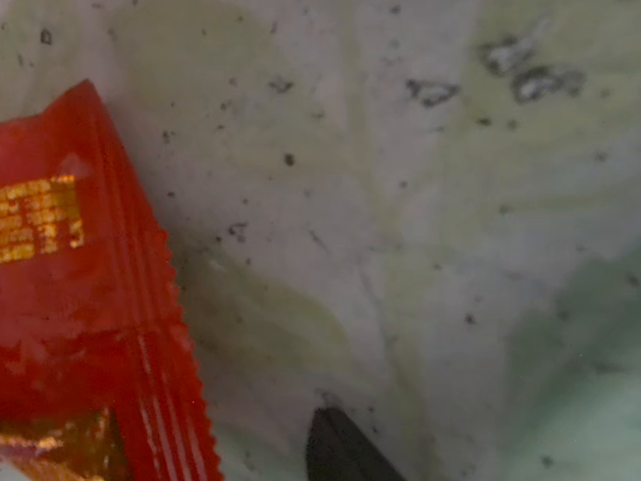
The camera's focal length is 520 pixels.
(1) How far back from the lens is point (567, 117) in inches?
Solution: 3.4
(2) How far back from the lens is point (365, 165) in inches?
Solution: 3.7
(3) How far back from the lens is point (557, 405) in inches?
Solution: 3.9
(4) How far back from the lens is point (288, 329) in inches?
Solution: 4.1
(5) How far back from the lens is point (374, 50) in inches?
Solution: 3.4
